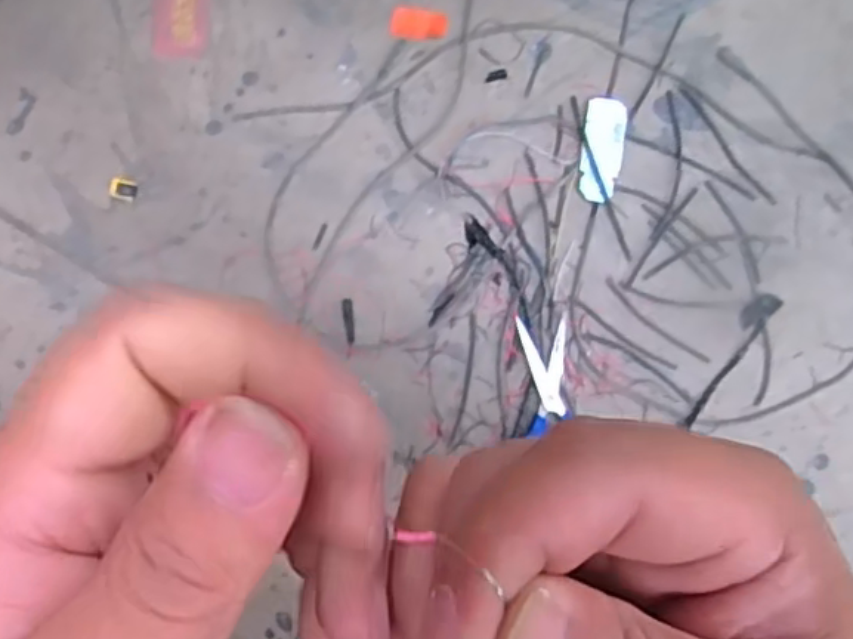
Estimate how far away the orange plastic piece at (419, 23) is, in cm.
73.6
